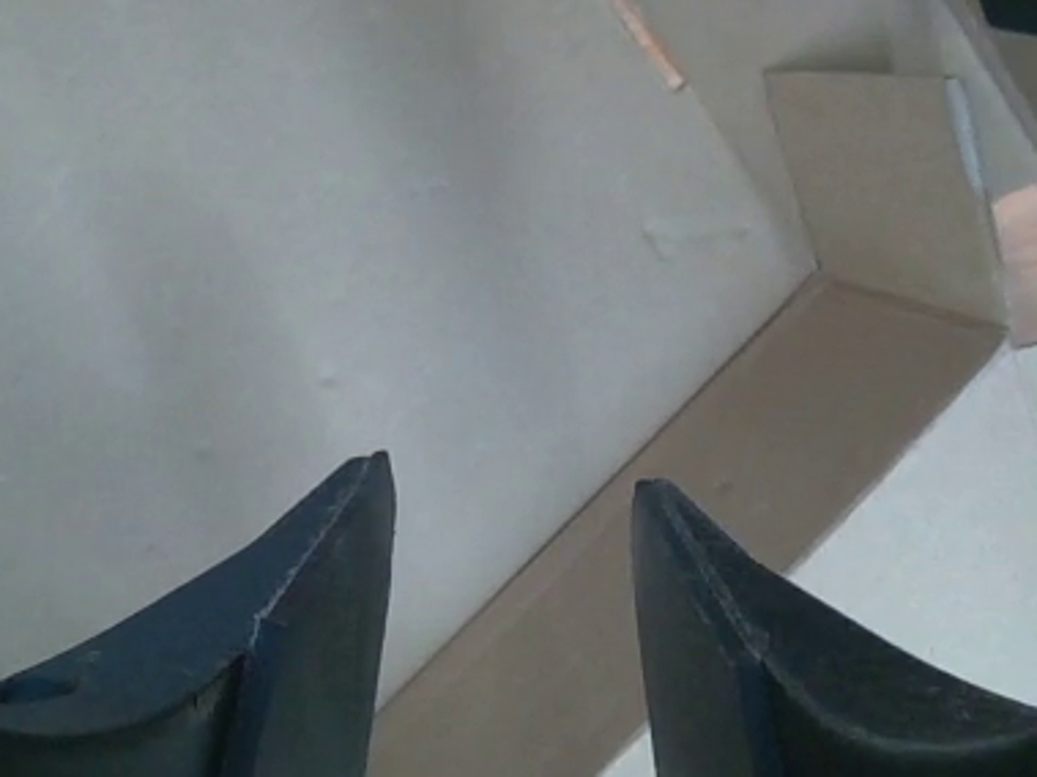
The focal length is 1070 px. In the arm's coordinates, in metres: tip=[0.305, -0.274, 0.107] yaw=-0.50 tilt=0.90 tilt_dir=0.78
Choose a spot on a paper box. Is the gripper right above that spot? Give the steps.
Paper box: at (171, 99)
Going straight down, the gripper lands at: (372, 426)
Offset right in the picture: about -0.044 m
Offset up in the picture: about 0.067 m
Picture right, in the arm's axes = (cos(yaw), sin(yaw)) = (cos(-0.50), sin(-0.50)) = (0.878, -0.479)
Picture up, in the arm's axes = (-sin(yaw), cos(yaw)) = (0.479, 0.878)
Move = offset right * picture right + offset up * picture up = -0.044 * (0.878, -0.479) + 0.067 * (0.479, 0.878) = (-0.007, 0.080) m
New position = tip + move = (0.305, -0.274) + (-0.007, 0.080) = (0.298, -0.194) m
Distance to move = sqrt((-0.007)^2 + 0.080^2) = 0.080 m
Lined up (within 0.02 m)? 0.080 >= 0.02, so no
